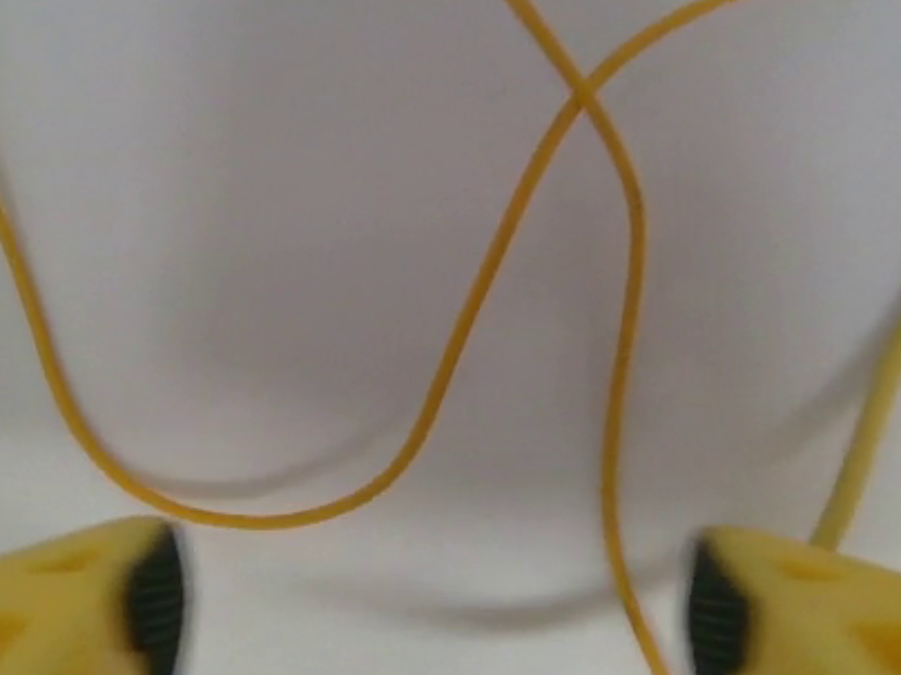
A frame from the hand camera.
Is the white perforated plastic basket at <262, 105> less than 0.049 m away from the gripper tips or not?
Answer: Nope
